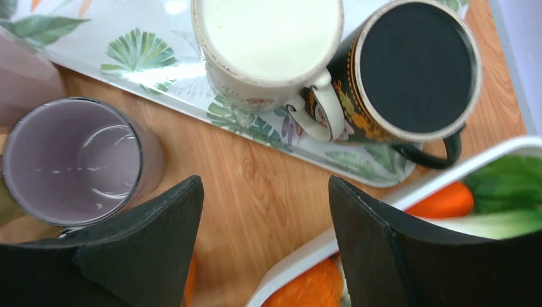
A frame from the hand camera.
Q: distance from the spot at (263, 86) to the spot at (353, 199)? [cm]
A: ~9.7 centimeters
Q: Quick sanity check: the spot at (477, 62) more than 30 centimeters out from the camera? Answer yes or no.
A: no
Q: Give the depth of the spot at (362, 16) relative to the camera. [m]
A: Approximately 0.306 meters.
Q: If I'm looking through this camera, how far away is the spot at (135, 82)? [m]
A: 0.269 meters, roughly.
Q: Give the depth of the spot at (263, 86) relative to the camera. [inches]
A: Close to 7.0 inches.
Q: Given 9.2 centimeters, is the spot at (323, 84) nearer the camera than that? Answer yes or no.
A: no
